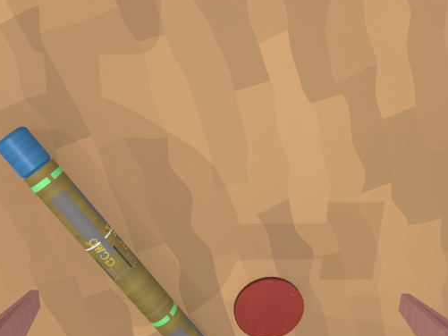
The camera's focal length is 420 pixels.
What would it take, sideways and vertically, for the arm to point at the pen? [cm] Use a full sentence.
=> You point straight at the pen after moving 3.2 cm left and 1.1 cm up.
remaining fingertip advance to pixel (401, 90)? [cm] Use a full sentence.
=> Ignoring sideways offset, pixel (401, 90) is ahead of the fingertips along the gripper's axis by 2.0 cm.
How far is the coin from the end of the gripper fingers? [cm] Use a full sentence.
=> The gap from the gripper tips to the coin is around 2.8 cm.
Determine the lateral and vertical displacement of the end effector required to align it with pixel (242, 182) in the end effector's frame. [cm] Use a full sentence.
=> Getting the TCP in line with pixel (242, 182) takes 0.8 cm right and 3.2 cm up.
